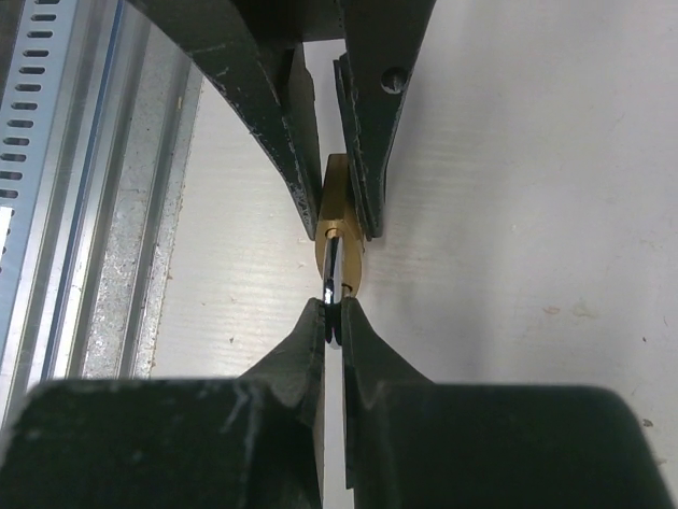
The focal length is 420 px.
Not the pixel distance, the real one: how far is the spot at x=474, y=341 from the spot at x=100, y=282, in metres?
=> ~0.196 metres
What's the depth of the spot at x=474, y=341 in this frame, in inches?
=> ~7.5 inches
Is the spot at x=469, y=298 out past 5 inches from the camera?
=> Yes
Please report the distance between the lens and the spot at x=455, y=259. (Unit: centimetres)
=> ~19.7 centimetres
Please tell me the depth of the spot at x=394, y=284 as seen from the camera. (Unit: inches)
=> ~7.9 inches
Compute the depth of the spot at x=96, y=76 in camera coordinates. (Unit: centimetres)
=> ~24.2 centimetres
